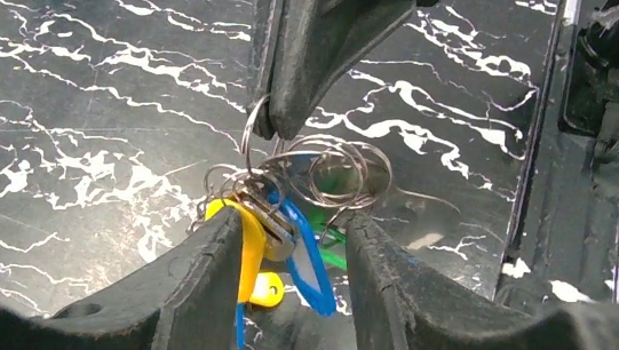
Operator: From this vantage point, how far off is the surface at <419, 164>?
Robot: The surface at <419, 164> sits about 35.6 centimeters away.
Operator: Quick one: depth of the surface at <475, 309>?
Robot: 7.5 centimeters, roughly.
Operator: In this picture, how far from the camera is the surface at <442, 181>?
Robot: Roughly 34.9 centimeters from the viewpoint.
Operator: What's the z-distance of the surface at <338, 18> from the camera?
Robot: Somewhere near 15.0 centimeters.
Operator: As seen in the photo, which lies farther from the camera: the surface at <165, 331> or the surface at <167, 37>?
Robot: The surface at <167, 37> is more distant.
Operator: What's the camera depth reading for the surface at <56, 62>?
Robot: Estimated at 38.6 centimeters.
